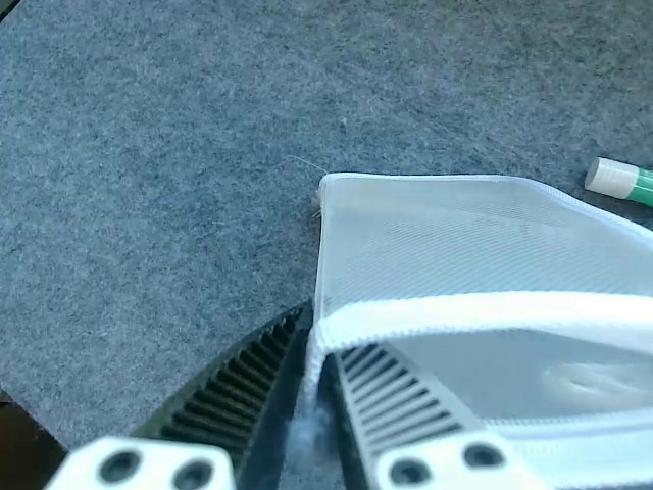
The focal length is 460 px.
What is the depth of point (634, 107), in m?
0.301
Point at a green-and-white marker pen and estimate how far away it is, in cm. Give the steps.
Location: (622, 181)
Endpoints: (617, 197), (626, 163)
Size in the image = √((626 - 617)² + (197 - 163)²) = 35 px
Real size ≈ 2.0 cm
Distance = focal length × real size / size in the image = 460 × 2.0 / 35 = 26.3 cm
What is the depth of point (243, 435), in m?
0.084
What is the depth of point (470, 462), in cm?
7.5
